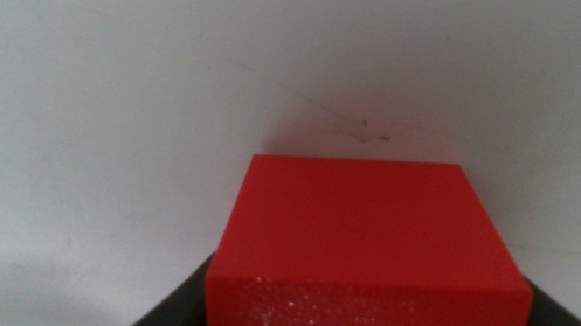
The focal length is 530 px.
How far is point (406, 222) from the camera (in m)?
0.094
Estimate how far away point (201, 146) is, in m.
0.118
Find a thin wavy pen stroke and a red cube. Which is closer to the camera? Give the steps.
Thin wavy pen stroke: at (351, 130), depth: about 11.5 cm
Red cube: at (366, 255), depth: about 8.4 cm
Depths: 8.4 < 11.5
Closer: red cube
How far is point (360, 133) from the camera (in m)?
0.115
